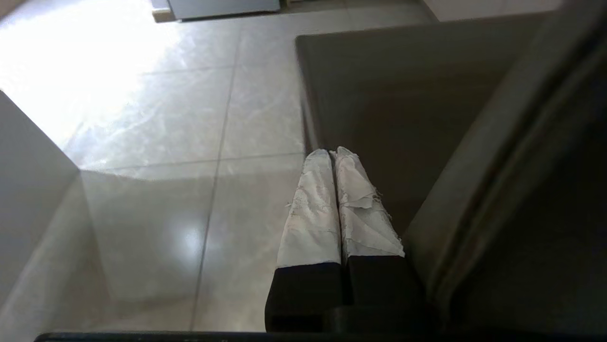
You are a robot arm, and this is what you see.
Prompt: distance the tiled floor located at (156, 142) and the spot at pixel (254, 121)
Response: about 0.381 m

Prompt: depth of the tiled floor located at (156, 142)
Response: about 1.176 m

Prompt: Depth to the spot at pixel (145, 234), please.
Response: about 0.921 m

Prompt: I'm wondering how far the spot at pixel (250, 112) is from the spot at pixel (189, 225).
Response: about 0.537 m

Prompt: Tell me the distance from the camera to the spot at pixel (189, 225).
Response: about 0.933 m

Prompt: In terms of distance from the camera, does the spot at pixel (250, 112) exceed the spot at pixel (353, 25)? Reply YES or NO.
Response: NO

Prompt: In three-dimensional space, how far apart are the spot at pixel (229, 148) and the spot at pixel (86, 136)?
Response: about 0.599 m

